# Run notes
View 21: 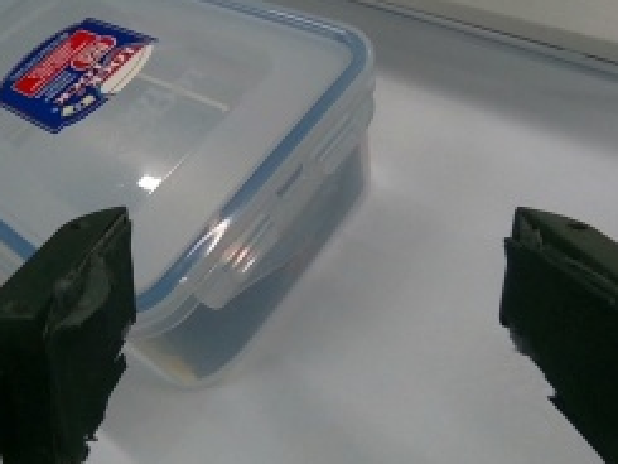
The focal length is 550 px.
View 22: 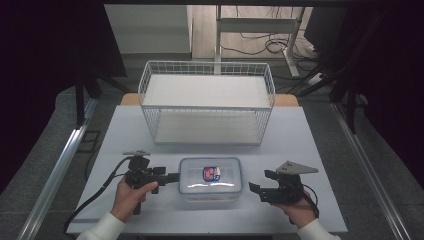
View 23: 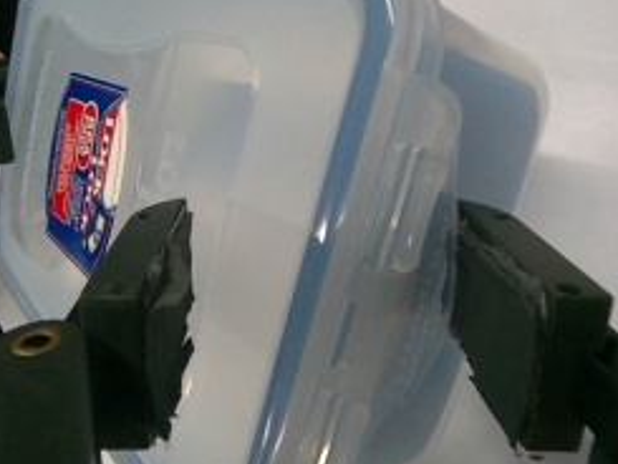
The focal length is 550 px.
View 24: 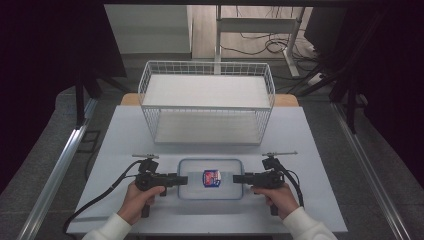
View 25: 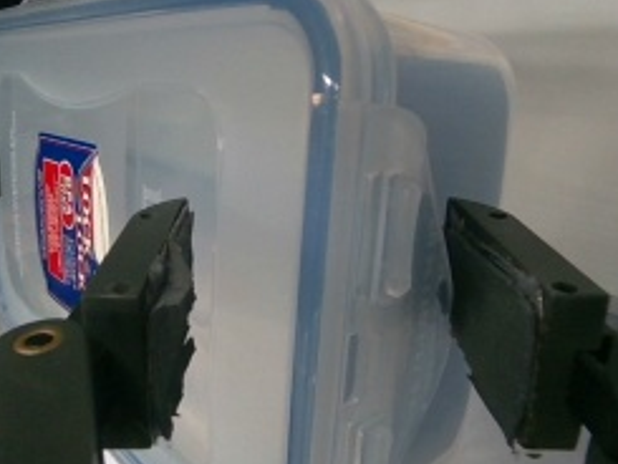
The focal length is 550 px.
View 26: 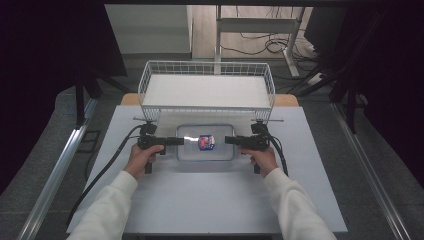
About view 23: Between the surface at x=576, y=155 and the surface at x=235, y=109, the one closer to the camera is the surface at x=235, y=109.
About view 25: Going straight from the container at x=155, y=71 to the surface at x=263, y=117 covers 4.3 cm.
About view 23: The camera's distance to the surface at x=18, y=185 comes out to 21.9 cm.
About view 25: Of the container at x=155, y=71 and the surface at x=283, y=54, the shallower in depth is the surface at x=283, y=54.
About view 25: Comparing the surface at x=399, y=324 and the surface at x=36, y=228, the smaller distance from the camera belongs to the surface at x=399, y=324.
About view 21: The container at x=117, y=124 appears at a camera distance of 17.0 cm.
